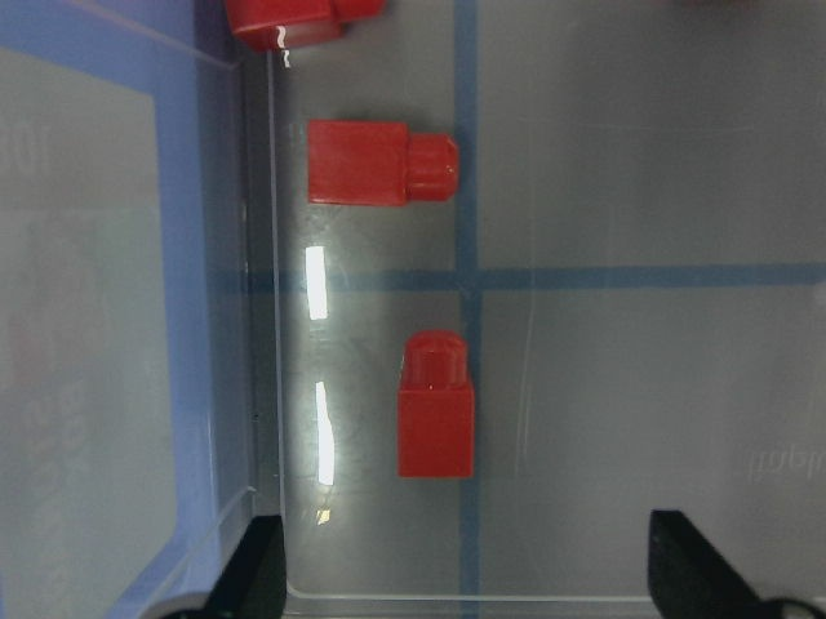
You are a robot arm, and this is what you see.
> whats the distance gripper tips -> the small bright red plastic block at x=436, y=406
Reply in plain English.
That's about 84 mm.
